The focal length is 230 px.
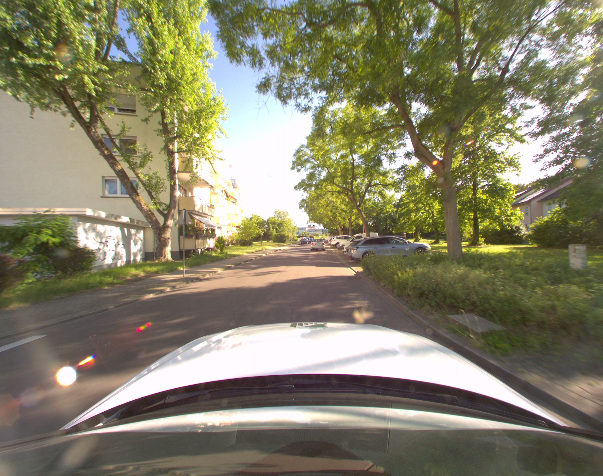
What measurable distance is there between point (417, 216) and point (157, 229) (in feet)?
117

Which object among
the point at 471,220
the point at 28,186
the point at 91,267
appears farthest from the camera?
the point at 471,220

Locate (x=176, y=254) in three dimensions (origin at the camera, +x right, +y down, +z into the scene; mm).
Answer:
(-9067, 1241, 15820)

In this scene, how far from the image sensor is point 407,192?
9401 millimetres

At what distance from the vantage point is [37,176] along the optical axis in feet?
46.1

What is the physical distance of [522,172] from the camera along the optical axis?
20276 mm

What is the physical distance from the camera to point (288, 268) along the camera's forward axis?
11835 millimetres

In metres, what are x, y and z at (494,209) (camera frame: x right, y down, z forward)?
(17.14, -2.49, 20.51)

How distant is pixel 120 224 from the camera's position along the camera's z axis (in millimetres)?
12593

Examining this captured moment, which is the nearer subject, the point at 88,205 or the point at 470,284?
the point at 470,284

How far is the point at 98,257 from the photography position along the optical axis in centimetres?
919

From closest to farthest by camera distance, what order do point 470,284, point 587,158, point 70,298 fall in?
point 470,284, point 70,298, point 587,158

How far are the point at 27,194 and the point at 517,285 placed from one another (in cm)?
2334

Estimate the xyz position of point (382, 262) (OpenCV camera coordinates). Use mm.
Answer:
(2732, 909, 8077)

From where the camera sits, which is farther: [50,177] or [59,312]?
[50,177]

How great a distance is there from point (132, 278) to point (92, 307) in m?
4.77

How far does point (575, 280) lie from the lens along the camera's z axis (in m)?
4.56

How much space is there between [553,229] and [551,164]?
9.83m

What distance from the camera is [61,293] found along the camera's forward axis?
646 cm

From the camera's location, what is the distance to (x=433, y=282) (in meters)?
5.05

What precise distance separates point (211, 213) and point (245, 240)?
16.9m

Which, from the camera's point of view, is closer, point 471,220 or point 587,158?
point 587,158

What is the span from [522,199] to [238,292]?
5534 cm
